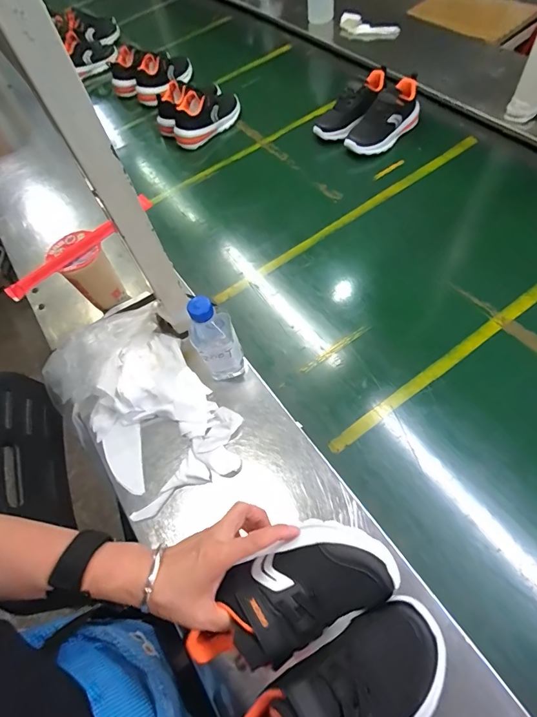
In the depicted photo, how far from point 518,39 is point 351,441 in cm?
142.3

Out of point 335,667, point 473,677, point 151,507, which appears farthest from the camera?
point 151,507

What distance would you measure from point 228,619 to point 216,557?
0.170 feet

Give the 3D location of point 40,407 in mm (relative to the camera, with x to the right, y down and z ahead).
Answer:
(-415, 90, 705)

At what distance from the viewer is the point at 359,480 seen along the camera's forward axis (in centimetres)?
54.2

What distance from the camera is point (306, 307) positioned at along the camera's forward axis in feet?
2.301

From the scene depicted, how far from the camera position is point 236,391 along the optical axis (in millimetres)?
609

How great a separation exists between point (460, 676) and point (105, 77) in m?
1.579

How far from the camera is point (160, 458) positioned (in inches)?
22.27

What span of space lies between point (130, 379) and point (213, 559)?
1.095 feet

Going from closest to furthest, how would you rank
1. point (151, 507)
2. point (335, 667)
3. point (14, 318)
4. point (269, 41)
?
point (335, 667), point (151, 507), point (269, 41), point (14, 318)

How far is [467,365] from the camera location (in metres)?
0.604

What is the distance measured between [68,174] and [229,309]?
608 millimetres

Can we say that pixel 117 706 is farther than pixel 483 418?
No

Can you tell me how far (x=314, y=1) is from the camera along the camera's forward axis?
1.086 m

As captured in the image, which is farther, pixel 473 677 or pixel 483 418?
pixel 483 418

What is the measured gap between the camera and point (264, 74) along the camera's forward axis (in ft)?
3.538

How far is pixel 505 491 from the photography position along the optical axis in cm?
51.1

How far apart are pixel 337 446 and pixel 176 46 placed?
1390 millimetres

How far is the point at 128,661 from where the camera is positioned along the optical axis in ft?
1.261

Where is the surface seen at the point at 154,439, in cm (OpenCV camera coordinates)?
(-17.1, 12.2, 58.2)

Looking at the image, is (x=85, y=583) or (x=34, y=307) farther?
(x=34, y=307)

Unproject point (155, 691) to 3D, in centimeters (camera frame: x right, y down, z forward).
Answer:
(-10.9, 32.3, 37.6)
